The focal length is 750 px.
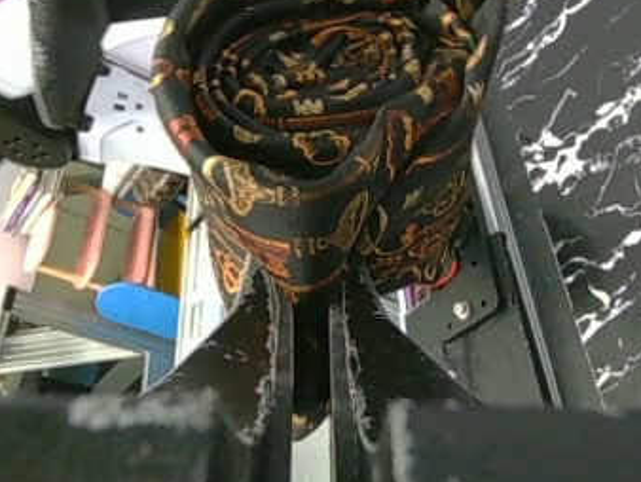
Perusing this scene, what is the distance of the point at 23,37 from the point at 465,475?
47.5cm

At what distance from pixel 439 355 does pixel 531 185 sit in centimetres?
16.3

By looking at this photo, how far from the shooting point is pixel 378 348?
0.306 feet

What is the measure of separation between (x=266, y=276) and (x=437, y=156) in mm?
35

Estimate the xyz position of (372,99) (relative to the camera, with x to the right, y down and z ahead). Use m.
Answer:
(0.009, -0.024, 0.124)

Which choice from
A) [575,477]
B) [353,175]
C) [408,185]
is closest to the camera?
[575,477]

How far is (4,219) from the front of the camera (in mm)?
2424

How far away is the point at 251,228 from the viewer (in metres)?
0.108

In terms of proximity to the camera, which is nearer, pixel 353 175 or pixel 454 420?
pixel 454 420

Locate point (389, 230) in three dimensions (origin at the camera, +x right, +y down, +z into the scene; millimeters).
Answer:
(12, -2, 135)

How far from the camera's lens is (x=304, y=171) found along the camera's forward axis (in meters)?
0.116

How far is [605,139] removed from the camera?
565mm

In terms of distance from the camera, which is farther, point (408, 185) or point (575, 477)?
point (408, 185)

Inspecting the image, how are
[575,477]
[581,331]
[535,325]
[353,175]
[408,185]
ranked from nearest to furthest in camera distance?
[575,477], [353,175], [408,185], [581,331], [535,325]

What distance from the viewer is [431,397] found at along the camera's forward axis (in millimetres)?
81

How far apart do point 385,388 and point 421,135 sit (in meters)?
0.056

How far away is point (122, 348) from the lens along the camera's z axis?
2501mm

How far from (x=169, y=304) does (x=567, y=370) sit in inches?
81.89

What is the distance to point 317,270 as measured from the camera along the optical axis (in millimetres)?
112

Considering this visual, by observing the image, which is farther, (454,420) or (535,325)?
(535,325)

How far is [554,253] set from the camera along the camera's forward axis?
0.574 metres

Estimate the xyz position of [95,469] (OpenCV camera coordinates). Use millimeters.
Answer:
(-10, 10, 33)
